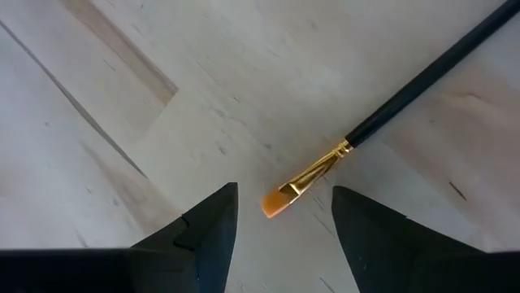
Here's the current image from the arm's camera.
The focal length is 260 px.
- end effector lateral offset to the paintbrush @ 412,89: Right 0.03 meters.
